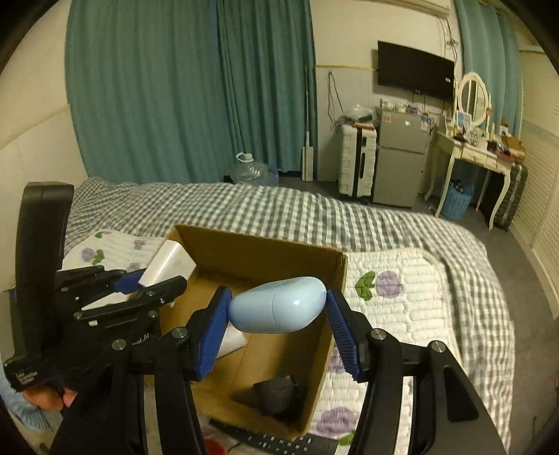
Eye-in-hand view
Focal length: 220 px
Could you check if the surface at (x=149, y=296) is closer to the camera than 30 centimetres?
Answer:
Yes.
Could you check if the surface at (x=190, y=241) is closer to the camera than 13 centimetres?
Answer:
No.
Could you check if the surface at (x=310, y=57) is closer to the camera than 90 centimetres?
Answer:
No.
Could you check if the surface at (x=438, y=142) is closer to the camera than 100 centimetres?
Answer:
No.
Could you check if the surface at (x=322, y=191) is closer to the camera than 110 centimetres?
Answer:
No.
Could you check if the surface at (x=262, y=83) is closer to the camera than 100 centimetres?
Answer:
No.
